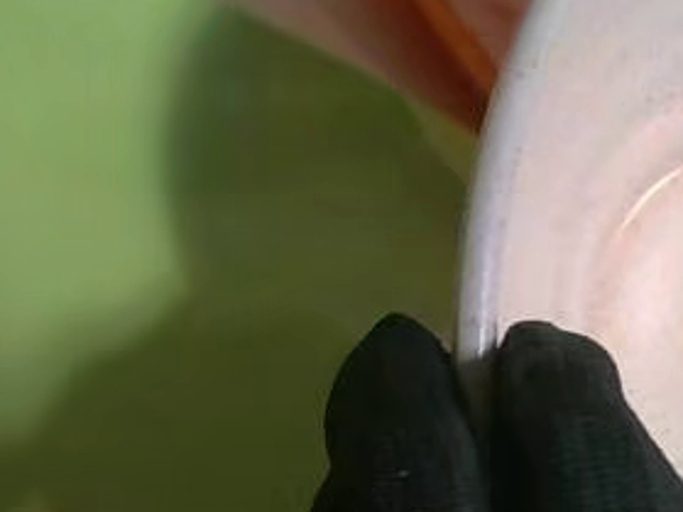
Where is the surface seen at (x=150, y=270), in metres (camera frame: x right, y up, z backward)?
(-0.027, -0.003, -0.145)

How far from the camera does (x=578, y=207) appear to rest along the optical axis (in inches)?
5.15

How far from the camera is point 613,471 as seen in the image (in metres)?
0.07

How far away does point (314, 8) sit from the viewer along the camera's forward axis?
253 mm

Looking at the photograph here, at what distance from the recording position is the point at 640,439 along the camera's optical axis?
71mm

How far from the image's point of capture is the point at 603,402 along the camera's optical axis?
0.243 ft

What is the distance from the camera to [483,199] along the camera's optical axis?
0.287 ft

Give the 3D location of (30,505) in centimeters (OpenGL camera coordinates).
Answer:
(-3.6, -2.9, -11.5)

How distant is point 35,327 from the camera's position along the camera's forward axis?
0.13 meters

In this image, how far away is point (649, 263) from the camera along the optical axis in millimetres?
141

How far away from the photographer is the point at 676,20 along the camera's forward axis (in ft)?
0.43
